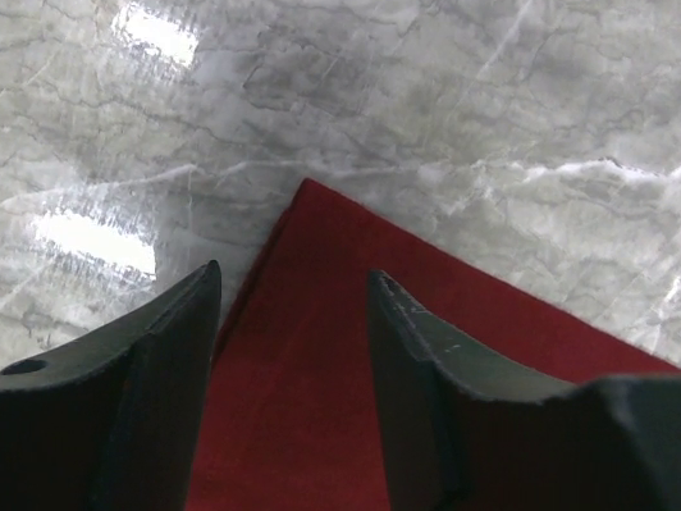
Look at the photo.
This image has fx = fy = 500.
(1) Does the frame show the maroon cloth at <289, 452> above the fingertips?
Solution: No.
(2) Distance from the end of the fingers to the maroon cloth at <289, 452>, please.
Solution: 7.2 cm.
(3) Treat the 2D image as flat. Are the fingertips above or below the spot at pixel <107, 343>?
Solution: Above.
